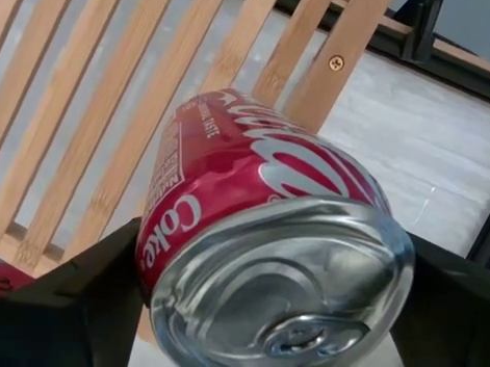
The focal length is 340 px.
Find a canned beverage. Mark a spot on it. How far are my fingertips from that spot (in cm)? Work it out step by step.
Where the fingertips would meet: pixel (263, 238), depth ~ 10.9 cm
Canned beverage: pixel (276, 251), depth ~ 7.0 cm
Forward = object depth - fingertip depth = 7.0 - 10.9 = -3.9 cm
Right of the fingertips ~ -0.1 cm
Down from the fingertips ~ -0.4 cm
Total distance = sqrt(forward**2 + right**2 + down**2) = sqrt((-3.9)**2 + (-0.1)**2 + (-0.4)**2) = 3.9 cm
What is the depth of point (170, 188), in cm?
8.1
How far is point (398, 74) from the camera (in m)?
0.34
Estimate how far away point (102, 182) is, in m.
0.21
